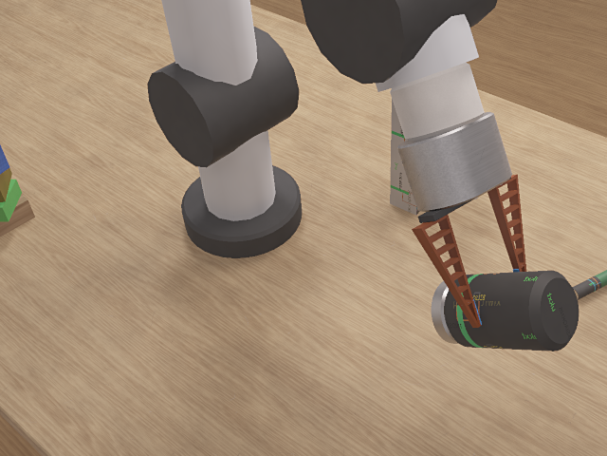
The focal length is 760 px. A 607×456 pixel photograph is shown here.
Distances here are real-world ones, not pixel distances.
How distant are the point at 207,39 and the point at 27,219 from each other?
0.385 metres

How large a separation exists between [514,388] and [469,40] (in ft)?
1.117

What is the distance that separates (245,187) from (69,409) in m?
0.294

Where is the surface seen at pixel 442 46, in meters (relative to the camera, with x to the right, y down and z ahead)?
(0.104, -0.136, 0.568)

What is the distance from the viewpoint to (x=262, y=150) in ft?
2.723

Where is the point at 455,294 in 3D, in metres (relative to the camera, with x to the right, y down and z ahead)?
(0.122, 0.053, 0.607)

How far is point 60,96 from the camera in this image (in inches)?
45.36

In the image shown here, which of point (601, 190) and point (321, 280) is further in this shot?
point (601, 190)

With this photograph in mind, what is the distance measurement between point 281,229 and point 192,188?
131mm

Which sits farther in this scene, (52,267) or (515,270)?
(52,267)

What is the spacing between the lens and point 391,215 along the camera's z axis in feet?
3.002

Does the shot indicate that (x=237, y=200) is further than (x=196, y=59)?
Yes

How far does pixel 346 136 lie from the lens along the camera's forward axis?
40.68 inches

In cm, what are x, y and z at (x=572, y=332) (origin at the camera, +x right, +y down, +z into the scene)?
(21.5, 8.3, 60.6)

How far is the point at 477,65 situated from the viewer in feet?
9.036

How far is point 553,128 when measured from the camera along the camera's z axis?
3.332ft

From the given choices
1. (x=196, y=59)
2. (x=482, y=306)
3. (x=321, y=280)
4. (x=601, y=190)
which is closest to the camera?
(x=482, y=306)

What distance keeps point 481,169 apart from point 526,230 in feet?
1.033

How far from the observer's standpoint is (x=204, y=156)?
778mm

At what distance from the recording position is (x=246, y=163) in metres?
0.822

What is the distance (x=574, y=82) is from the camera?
2.637 meters

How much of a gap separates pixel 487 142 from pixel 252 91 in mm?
263

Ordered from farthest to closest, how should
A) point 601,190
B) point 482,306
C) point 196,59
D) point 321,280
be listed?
point 601,190 > point 321,280 > point 196,59 > point 482,306
